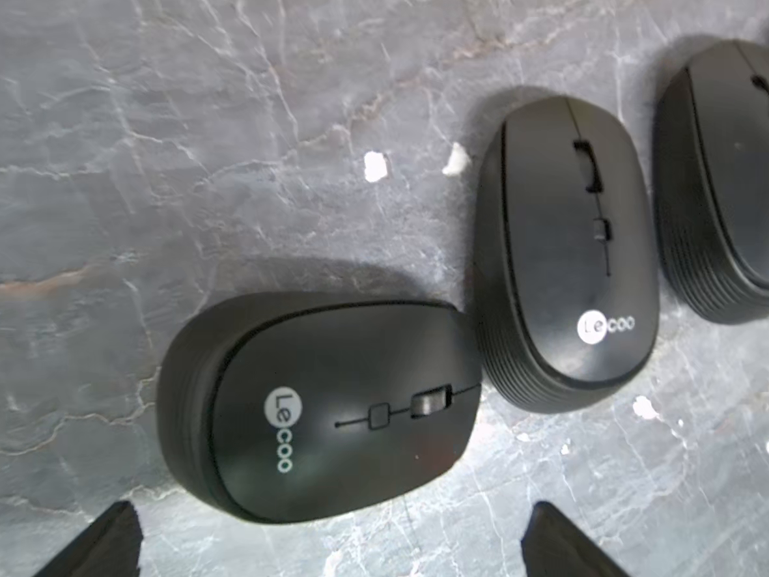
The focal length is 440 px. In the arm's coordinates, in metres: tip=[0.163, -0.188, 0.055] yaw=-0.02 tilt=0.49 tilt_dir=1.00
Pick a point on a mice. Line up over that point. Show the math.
Mice: pixel (565, 256)
Going straight down, the gripper lands at: (309, 483)
Error right in the picture ≈ 0.078 m
Error up in the picture ≈ 0.055 m
Picture right, in the arm's axes = (cos(yaw), sin(yaw)) = (cos(-0.02), sin(-0.02)) = (1.000, -0.020)
Picture up, in the arm's axes = (-sin(yaw), cos(yaw)) = (0.020, 1.000)
Move = error right × picture right + error up × picture up = 0.078 × (1.000, -0.020) + 0.055 × (0.020, 1.000) = (0.079, 0.053) m
New position = tip + move = (0.163, -0.188) + (0.079, 0.053) = (0.242, -0.135) m
Distance to move = √(0.079² + 0.053²) = 0.095 m
Lined up before the move (within 0.02 m)? 0.095 ≥ 0.02, so no
